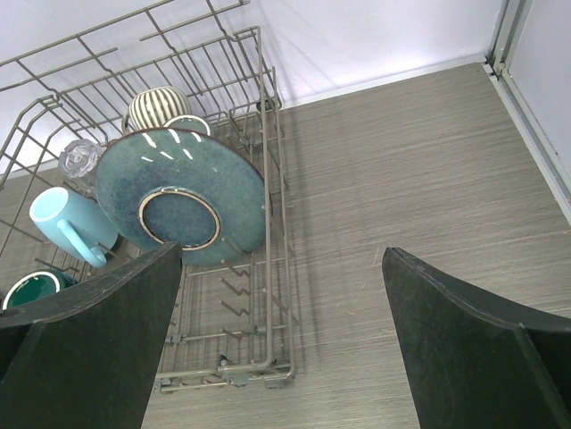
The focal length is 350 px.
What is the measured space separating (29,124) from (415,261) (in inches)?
29.39

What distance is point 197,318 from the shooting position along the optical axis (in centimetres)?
48.4

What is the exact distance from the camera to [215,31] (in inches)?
21.17

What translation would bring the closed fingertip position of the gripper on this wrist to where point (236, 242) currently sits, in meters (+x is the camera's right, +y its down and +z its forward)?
(-0.058, 0.017, 0.276)

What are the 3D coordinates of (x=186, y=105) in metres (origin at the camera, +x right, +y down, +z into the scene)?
(-0.168, -0.180, 0.579)

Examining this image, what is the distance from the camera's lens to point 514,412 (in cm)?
6.8

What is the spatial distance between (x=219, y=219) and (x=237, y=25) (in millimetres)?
327

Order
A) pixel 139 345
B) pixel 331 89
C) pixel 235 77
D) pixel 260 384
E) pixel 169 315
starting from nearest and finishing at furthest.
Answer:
pixel 139 345, pixel 169 315, pixel 260 384, pixel 235 77, pixel 331 89

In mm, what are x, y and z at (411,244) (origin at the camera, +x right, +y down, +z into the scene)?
(164, 40, 459)

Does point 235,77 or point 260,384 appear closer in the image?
point 260,384

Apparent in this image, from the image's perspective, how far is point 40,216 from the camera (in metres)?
0.471

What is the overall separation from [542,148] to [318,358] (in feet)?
1.377

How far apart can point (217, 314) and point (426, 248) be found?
294 mm

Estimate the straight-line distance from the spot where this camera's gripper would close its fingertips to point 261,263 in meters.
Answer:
0.332

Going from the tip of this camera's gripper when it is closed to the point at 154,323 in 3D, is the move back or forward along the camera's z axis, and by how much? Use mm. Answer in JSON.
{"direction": "back", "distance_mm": 28}

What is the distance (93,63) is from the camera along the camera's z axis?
0.570 meters

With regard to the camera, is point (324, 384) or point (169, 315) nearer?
point (169, 315)

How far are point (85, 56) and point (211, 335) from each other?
0.482m

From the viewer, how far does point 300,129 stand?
1.971ft

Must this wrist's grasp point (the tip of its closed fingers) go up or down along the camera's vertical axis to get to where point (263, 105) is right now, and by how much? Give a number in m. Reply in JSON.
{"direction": "up", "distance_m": 0.161}

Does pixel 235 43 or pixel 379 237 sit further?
pixel 235 43

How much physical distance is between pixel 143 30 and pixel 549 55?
1.918ft

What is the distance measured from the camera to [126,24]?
1.704ft

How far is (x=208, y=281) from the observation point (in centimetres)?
50.6

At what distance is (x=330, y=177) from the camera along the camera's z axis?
1.768ft

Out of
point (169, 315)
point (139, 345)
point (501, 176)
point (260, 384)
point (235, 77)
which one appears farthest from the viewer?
point (235, 77)

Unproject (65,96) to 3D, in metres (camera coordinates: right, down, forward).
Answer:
(-0.392, -0.209, 0.612)
